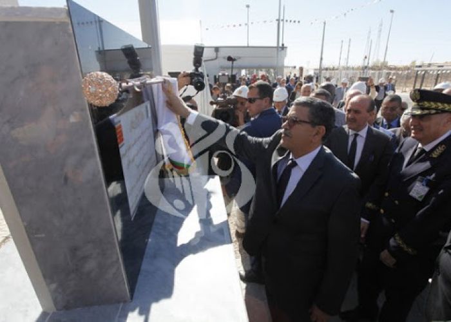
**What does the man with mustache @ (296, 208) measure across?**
1.6 feet

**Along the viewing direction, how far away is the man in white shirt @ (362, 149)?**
6.7 feet

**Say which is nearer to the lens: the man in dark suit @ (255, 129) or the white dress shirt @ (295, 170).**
The white dress shirt

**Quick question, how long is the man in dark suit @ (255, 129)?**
4.9 feet

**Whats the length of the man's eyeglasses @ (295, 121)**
0.5 feet

